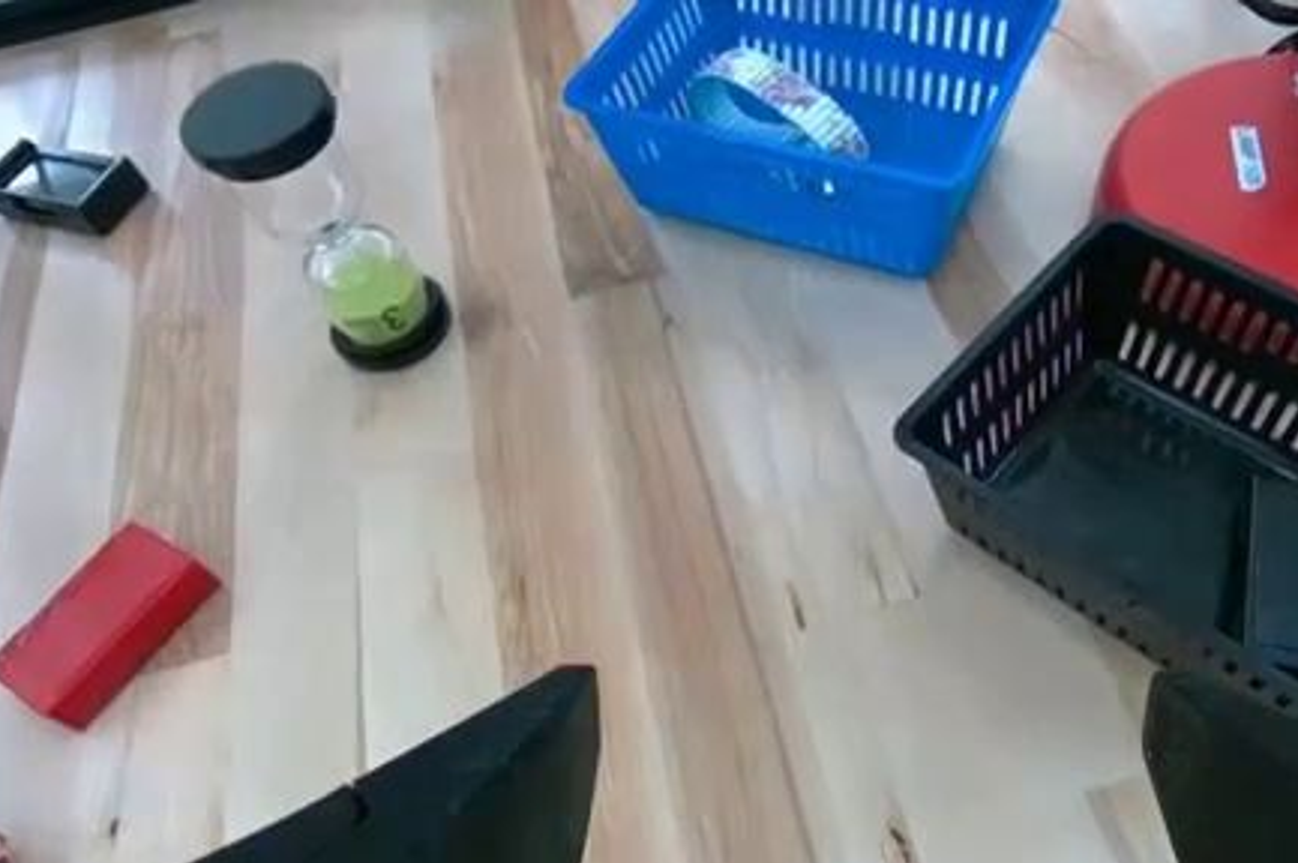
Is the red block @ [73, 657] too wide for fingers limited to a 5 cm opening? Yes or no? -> No.
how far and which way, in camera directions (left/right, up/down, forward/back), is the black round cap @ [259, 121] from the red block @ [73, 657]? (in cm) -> 6.2 to the right, 16.3 up, 0.8 back
